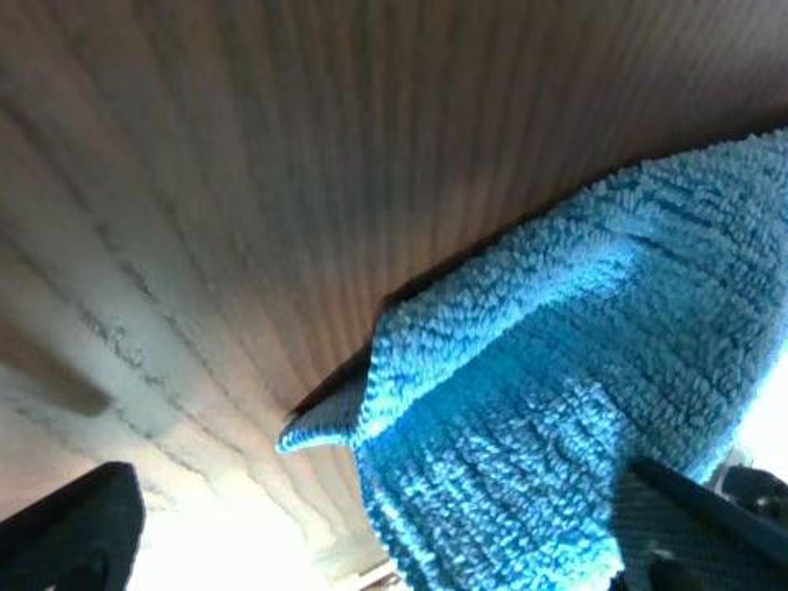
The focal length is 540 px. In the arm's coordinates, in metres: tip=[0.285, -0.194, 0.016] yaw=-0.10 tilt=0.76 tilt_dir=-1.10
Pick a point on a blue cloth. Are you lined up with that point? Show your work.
Blue cloth: pixel (577, 360)
Going straight down, the gripper lands at: (300, 354)
Error right in the image ≈ 0.045 m
Error up in the image ≈ 0.008 m
Image right, in the arm's axes = (cos(yaw), sin(yaw)) = (cos(-0.10), sin(-0.10)) = (0.995, -0.100)
Image up, in the arm's axes = (-sin(yaw), cos(yaw)) = (0.100, 0.995)
Move = error right * image right + error up * image up = 0.045 * (0.995, -0.100) + 0.008 * (0.100, 0.995) = (0.046, 0.003) m
Goal = tip + move = (0.285, -0.194) + (0.046, 0.003) = (0.331, -0.191) m
Distance to move = sqrt(0.046^2 + 0.003^2) = 0.046 m
Lined up (within 0.02 m)? 0.046 >= 0.02, so no
